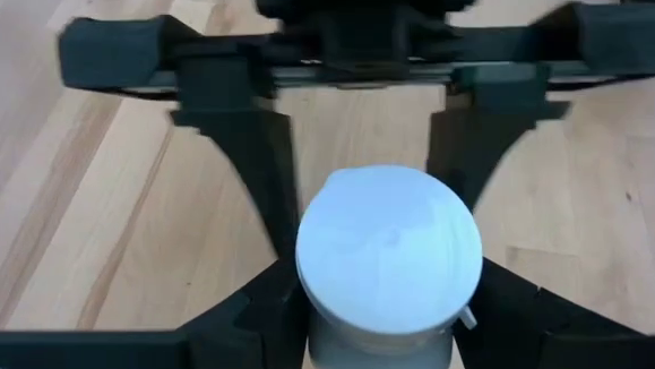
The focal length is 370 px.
pixel of the cap:
<388, 248>
the point at <593, 13> range from camera:
10.0 cm
the point at <362, 190> camera depth:
8.5 cm
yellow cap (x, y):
not in the image
